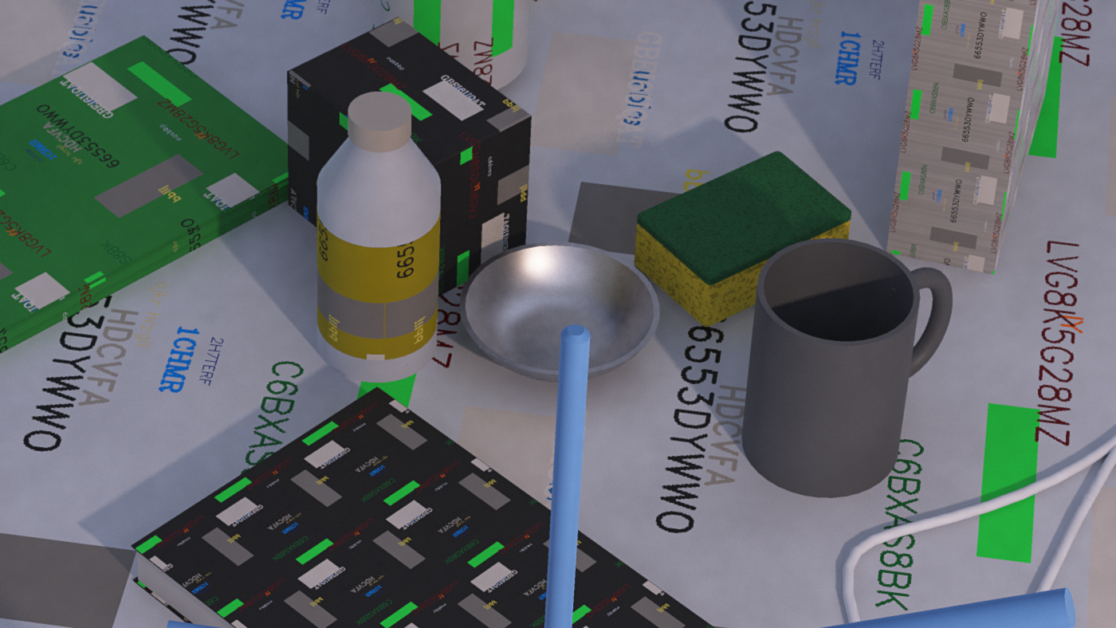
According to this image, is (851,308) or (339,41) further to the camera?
(339,41)

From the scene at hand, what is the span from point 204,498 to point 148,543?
0.039 meters

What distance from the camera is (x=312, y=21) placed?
2.036 m

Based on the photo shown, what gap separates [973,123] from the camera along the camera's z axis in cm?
184.0

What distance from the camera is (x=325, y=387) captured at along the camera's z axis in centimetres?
181.6

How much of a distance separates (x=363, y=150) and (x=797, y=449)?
0.250 meters

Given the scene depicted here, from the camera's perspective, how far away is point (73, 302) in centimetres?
184.3

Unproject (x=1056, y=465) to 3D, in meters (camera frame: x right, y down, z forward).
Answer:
(0.242, 0.073, 1.796)

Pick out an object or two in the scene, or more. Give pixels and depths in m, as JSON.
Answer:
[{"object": "mug", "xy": [832, 388], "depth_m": 1.725}, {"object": "bowl", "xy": [554, 297], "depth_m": 1.865}]

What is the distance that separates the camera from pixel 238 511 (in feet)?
5.629

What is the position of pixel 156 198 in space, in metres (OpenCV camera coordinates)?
(-0.206, -0.059, 1.896)

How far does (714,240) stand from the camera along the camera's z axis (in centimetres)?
185.8

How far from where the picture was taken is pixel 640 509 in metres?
1.761

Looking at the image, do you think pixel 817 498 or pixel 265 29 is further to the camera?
pixel 265 29

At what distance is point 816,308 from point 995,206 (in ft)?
0.446

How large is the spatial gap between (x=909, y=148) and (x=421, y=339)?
26.7 cm

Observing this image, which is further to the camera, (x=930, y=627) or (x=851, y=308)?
(x=851, y=308)

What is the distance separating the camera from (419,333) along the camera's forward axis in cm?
181.0
